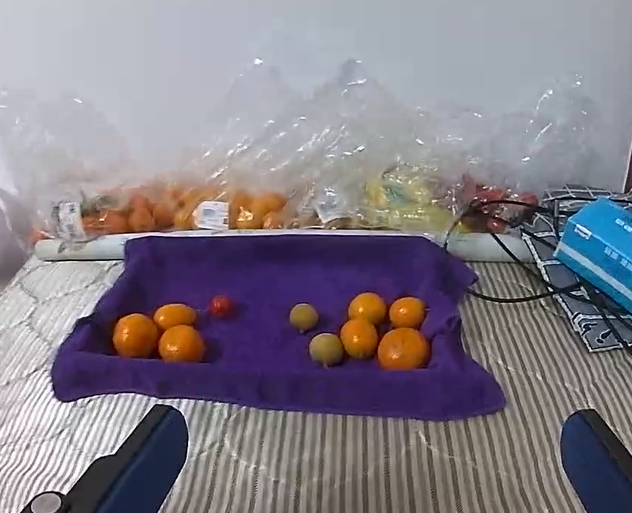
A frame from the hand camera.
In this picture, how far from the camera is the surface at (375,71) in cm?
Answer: From the viewpoint of this photo, the surface at (375,71) is 57.7 centimetres away.
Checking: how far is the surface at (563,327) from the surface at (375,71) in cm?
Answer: The real-world distance between the surface at (563,327) and the surface at (375,71) is approximately 40.5 centimetres.
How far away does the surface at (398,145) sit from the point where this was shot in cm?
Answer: The surface at (398,145) sits 53.4 centimetres from the camera.
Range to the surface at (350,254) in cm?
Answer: Seen from the camera, the surface at (350,254) lies at a depth of 49.9 centimetres.
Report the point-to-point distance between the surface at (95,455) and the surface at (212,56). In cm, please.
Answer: The distance from the surface at (95,455) to the surface at (212,56) is 51.1 centimetres.
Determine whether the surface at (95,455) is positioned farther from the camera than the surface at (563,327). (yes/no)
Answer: no
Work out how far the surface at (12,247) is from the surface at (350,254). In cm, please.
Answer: A straight line from the surface at (12,247) to the surface at (350,254) would be 58.4 centimetres long.
